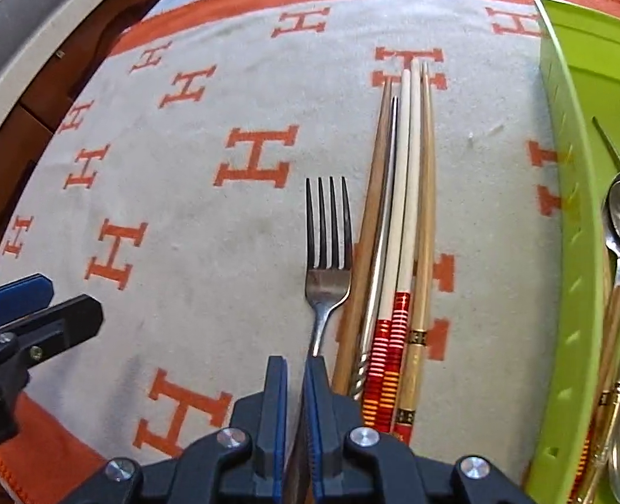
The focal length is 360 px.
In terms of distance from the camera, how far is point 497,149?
161mm

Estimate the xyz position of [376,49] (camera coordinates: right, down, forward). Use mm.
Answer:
(46, -140, 217)

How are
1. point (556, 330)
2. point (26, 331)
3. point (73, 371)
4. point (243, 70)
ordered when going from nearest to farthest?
point (26, 331) < point (556, 330) < point (73, 371) < point (243, 70)

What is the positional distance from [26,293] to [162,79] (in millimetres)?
231

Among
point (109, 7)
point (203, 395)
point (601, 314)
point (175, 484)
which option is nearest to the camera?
point (175, 484)

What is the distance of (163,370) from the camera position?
164mm

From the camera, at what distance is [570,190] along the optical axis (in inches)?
4.93

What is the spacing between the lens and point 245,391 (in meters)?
0.148

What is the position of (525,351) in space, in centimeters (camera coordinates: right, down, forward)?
(8.7, 3.8, 12.2)

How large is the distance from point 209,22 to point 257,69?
0.460ft

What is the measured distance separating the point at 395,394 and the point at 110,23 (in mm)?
616

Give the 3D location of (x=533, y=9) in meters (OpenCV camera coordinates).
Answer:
(0.183, -0.199, 0.200)

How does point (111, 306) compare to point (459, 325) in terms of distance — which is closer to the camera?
point (459, 325)

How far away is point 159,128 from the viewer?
0.819ft

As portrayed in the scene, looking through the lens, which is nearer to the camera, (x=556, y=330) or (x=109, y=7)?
(x=556, y=330)

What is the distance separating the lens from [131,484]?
57 mm

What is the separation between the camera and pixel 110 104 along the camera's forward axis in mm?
304

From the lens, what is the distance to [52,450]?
0.528ft

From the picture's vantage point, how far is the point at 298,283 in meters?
0.163

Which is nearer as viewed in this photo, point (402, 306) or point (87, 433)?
point (402, 306)

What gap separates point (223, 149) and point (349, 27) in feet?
0.459

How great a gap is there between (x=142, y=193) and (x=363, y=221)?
0.152 metres

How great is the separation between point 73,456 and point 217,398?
0.378 ft
